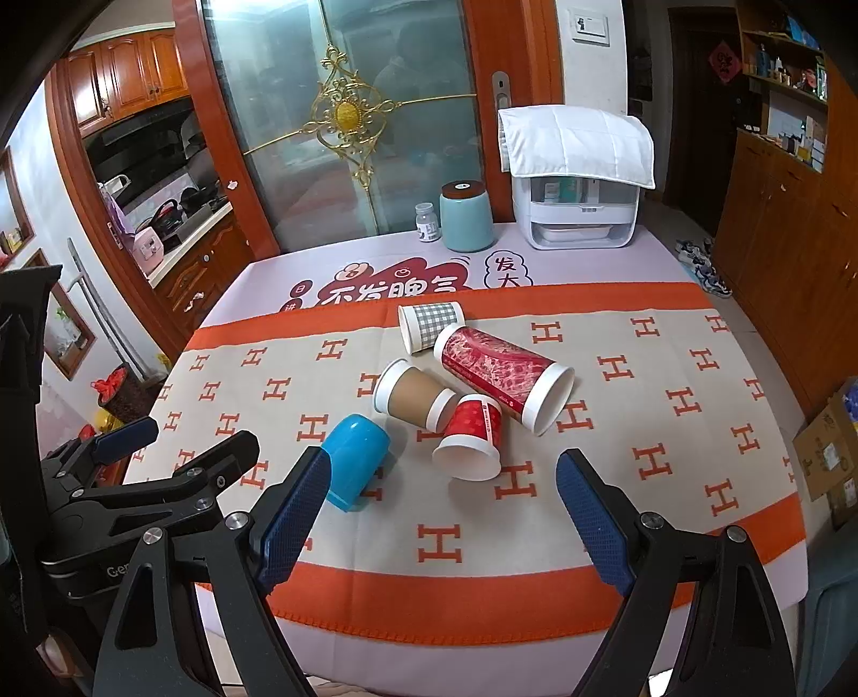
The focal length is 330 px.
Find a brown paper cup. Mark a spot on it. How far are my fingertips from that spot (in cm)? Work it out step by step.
Where the fingertips would meet: at (446, 459), depth ≈ 12.9 cm
Brown paper cup: at (409, 393), depth ≈ 38.8 cm
Forward = object depth - fingertip depth = 38.8 - 12.9 = 25.9 cm
Right of the fingertips ≈ -4.1 cm
Down from the fingertips ≈ -0.7 cm
Distance = √(forward² + right² + down²) = √(25.9² + (-4.1)² + (-0.7)²) = 26.2 cm
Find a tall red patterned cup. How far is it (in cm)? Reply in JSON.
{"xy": [525, 380], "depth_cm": 35.2}
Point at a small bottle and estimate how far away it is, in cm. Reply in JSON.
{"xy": [427, 221], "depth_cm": 70.8}
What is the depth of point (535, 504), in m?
0.335
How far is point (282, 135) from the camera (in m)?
0.613
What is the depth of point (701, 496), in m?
0.290
